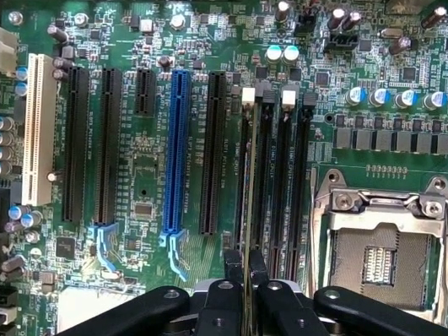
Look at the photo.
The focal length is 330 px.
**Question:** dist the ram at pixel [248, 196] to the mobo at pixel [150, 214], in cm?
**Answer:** 5.8 cm

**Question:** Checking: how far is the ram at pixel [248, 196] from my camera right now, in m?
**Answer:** 0.185 m

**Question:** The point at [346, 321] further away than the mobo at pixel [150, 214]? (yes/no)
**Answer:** no

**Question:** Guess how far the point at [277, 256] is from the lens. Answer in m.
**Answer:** 0.186 m

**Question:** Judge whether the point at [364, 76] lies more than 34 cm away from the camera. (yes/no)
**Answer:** no

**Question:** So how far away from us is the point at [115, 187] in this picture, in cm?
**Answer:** 19.5 cm

